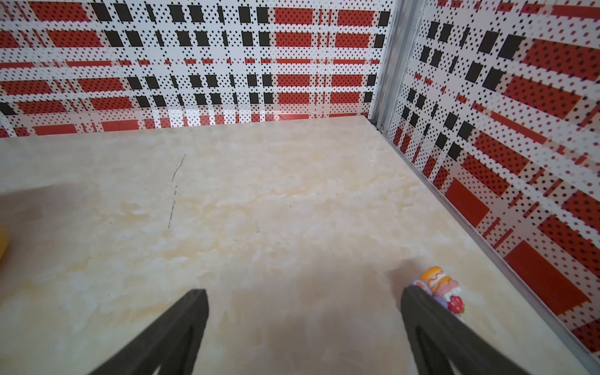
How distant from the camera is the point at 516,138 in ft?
0.828

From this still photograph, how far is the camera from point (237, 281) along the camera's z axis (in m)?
0.203

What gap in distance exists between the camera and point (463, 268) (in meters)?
0.217

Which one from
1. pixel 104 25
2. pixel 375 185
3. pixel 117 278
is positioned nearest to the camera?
pixel 117 278

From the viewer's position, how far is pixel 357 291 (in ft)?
0.650

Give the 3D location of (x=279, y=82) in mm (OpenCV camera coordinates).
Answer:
(-45, -201, 440)

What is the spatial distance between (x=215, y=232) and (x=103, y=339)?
0.375 ft

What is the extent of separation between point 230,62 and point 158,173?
0.238m

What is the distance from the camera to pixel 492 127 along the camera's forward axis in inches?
10.89

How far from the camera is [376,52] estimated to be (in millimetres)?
432

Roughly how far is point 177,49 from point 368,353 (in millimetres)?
496

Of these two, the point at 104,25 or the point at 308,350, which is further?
the point at 104,25

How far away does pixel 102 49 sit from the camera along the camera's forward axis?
36.0 cm

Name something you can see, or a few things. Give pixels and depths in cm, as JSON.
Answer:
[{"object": "small colourful figurine", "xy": [438, 286], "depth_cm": 16.5}]

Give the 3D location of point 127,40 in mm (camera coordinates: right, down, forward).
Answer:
(-297, -230, 358)

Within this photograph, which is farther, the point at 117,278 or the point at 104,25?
the point at 104,25

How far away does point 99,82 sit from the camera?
38.7 centimetres

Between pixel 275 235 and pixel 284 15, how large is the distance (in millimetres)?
361
